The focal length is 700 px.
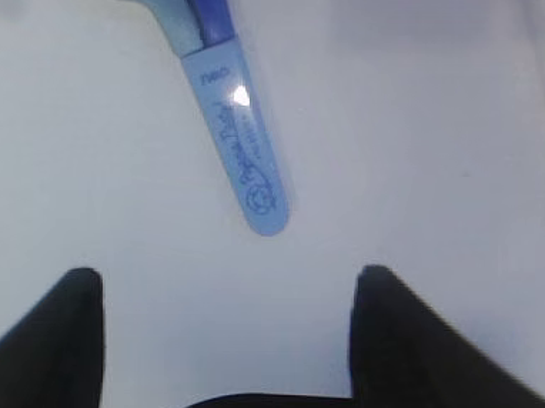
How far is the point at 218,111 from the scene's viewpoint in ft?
0.683

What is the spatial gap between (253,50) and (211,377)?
0.405 ft

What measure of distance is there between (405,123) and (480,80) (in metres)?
0.026

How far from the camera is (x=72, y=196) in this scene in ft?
0.719

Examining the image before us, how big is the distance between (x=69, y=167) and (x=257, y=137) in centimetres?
5.9

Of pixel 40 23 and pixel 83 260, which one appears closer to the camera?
pixel 40 23

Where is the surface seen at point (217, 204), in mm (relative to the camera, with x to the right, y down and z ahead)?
(-18, 0, 230)

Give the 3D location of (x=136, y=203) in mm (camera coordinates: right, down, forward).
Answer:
(-44, 0, 225)

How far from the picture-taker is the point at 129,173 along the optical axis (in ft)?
0.719

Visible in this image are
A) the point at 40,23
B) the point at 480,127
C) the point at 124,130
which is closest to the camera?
the point at 40,23

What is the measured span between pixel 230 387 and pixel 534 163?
0.438 ft

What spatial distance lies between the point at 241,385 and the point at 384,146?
0.105 m

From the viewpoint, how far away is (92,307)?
106 mm

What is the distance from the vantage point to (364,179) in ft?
0.775

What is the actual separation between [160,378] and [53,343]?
175 mm

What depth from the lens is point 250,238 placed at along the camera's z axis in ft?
0.785

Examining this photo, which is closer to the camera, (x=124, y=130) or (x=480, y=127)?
(x=124, y=130)

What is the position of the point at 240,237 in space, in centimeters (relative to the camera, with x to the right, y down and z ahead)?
(-1.1, 1.1, 23.8)

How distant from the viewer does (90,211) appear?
0.732ft

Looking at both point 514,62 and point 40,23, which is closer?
point 40,23

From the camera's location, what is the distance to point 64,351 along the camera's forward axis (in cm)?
9.3

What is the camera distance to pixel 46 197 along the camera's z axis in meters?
0.218

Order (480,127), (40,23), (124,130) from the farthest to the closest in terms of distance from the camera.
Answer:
1. (480,127)
2. (124,130)
3. (40,23)
